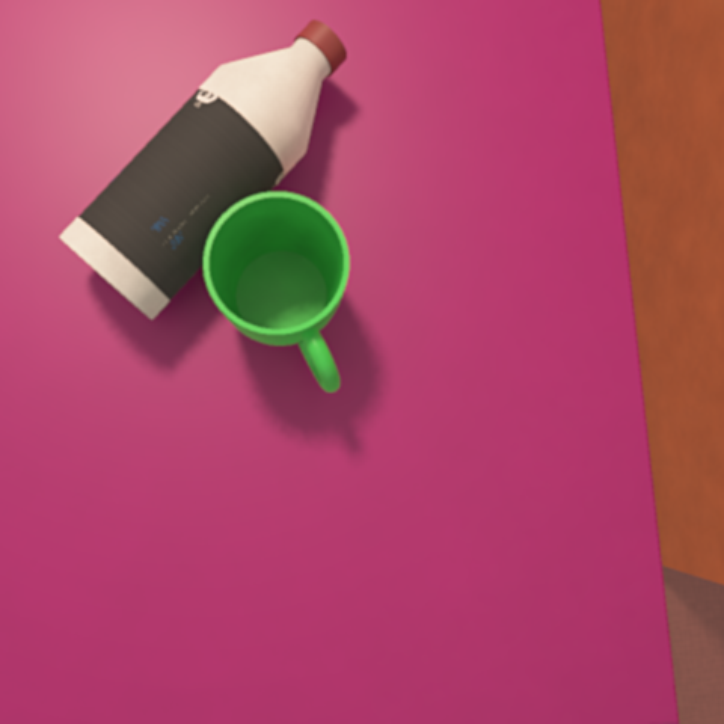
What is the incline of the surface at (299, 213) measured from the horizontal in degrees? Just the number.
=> 89
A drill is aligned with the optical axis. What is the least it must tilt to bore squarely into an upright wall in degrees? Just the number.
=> 82
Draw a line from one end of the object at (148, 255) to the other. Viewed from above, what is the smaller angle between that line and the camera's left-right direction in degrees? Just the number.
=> 49
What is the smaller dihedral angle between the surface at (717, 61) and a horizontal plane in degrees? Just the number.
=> 90
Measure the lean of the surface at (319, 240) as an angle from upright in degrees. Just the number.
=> 5
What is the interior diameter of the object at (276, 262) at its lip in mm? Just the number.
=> 68
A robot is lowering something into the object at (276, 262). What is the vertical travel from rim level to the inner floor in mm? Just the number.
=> 81
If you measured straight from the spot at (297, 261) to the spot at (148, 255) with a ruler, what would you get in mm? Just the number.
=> 101
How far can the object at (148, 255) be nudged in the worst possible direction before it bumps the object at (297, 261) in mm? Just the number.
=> 6
